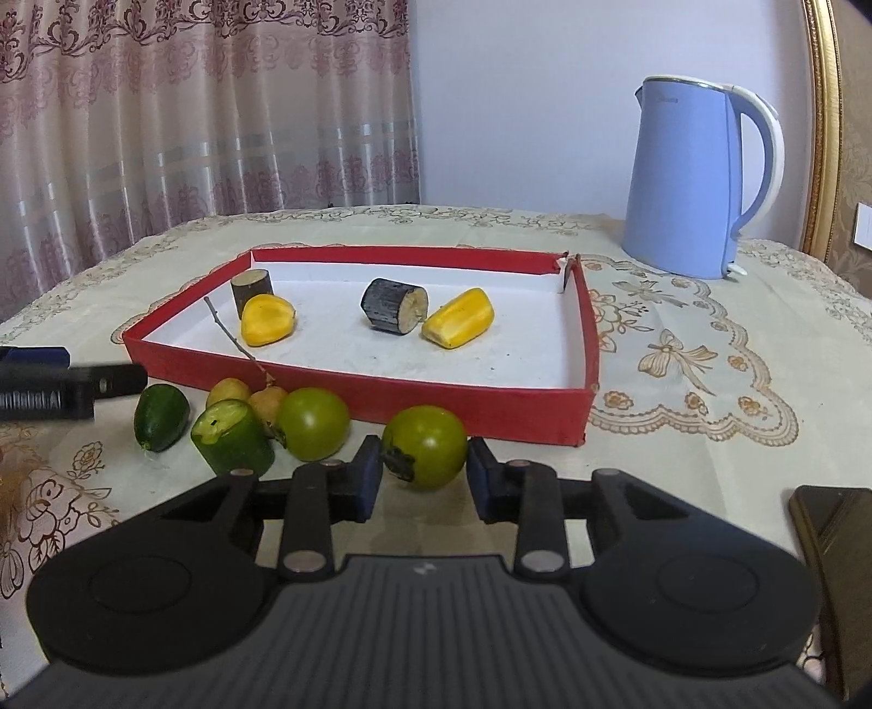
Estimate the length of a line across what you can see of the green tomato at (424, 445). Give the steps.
Real size ≈ 3.0 cm
Endpoints: (424, 406), (424, 490)
Size in pixels = 490 - 406 = 84 px
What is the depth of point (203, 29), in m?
0.682
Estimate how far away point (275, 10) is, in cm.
79.0
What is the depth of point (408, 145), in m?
1.338
